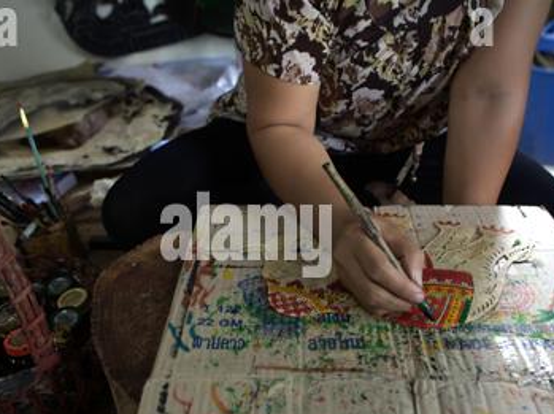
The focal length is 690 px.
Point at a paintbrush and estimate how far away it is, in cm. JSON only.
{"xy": [370, 227], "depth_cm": 65.9}
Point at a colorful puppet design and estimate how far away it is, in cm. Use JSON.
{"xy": [445, 279], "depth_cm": 68.4}
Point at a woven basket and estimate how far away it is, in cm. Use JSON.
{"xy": [16, 389], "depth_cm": 88.3}
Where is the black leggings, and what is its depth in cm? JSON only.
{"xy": [245, 181], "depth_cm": 97.9}
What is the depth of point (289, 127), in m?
0.779
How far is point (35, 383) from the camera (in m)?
0.870
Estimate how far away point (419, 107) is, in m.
0.905
